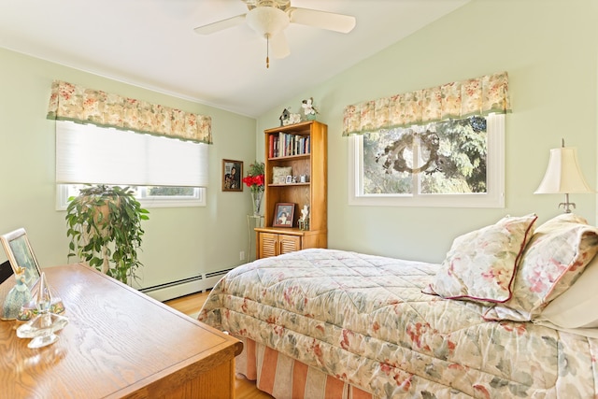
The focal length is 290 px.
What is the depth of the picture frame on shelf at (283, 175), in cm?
380.5
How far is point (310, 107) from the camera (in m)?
3.488
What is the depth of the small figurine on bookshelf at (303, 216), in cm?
352.6
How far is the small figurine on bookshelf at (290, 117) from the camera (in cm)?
364.3
